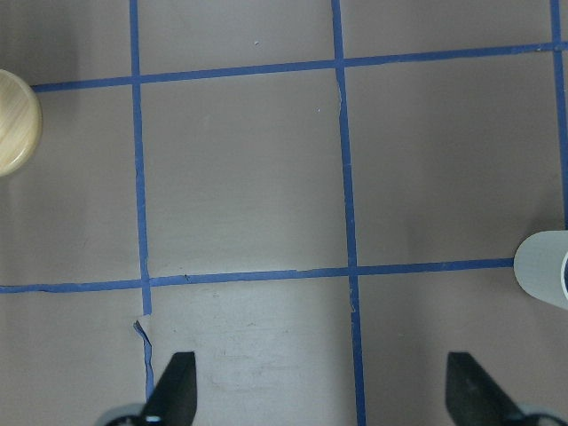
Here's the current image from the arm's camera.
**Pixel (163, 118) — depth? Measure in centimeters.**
48 cm

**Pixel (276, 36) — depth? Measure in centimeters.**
48 cm

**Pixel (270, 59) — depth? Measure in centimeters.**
48 cm

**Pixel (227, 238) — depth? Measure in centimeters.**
48 cm

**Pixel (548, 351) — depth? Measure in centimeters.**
45 cm

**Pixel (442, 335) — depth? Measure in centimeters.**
46 cm

